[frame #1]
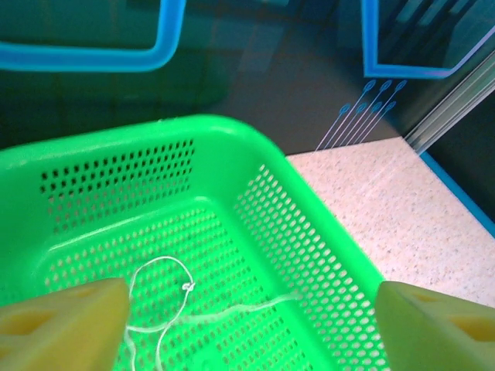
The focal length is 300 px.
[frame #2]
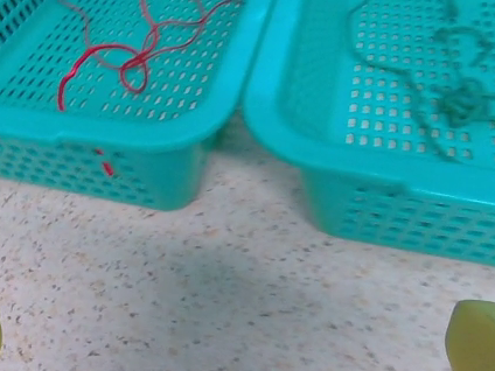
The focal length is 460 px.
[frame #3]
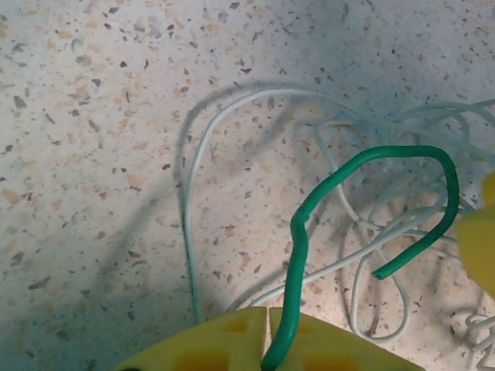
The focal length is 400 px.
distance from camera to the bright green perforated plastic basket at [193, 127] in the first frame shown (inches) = 11
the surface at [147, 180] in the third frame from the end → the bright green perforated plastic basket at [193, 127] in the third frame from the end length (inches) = 3
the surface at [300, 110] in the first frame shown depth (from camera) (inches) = 15
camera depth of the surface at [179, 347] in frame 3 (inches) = 3
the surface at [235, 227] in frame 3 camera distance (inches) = 4
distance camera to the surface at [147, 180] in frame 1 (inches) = 11
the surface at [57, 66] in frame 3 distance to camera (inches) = 4
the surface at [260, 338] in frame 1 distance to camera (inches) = 11
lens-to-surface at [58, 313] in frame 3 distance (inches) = 4
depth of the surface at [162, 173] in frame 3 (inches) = 4
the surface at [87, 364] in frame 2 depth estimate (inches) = 9
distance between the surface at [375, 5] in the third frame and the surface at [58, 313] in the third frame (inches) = 6
